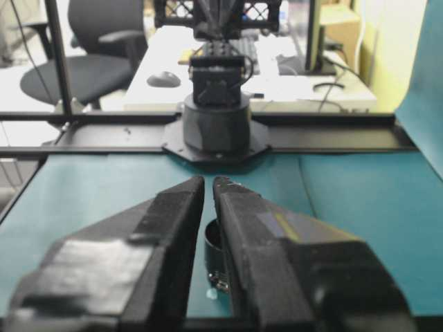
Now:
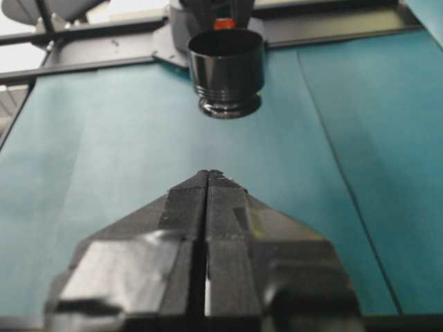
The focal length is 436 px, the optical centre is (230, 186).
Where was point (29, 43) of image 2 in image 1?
[45, 121]
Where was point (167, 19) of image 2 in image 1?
[179, 115]
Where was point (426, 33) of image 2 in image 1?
[420, 155]
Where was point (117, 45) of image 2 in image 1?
[129, 133]
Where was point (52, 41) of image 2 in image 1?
[67, 123]
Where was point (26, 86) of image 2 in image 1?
[36, 162]
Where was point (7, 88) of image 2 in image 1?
[16, 160]
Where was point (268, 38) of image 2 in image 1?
[272, 143]
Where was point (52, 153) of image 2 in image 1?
[54, 229]
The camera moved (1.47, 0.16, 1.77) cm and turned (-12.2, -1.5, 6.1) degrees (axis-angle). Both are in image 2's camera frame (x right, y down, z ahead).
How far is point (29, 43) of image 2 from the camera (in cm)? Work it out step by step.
In image 1: (45, 121)
Lens distortion: small
Without the rotation = (45, 121) rotated by (12.2, 1.5, -6.1) degrees = (38, 44)
Parallax in x = 38 - 29 = 9 px, too small to triangulate
Depth by eye ~ 96.0 cm
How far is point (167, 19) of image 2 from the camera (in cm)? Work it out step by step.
In image 1: (179, 115)
Lens distortion: small
Without the rotation = (179, 115) rotated by (12.2, 1.5, -6.1) degrees = (175, 21)
Parallax in x = 175 - 167 = 8 px, too small to triangulate
Depth by eye ~ 91.9 cm
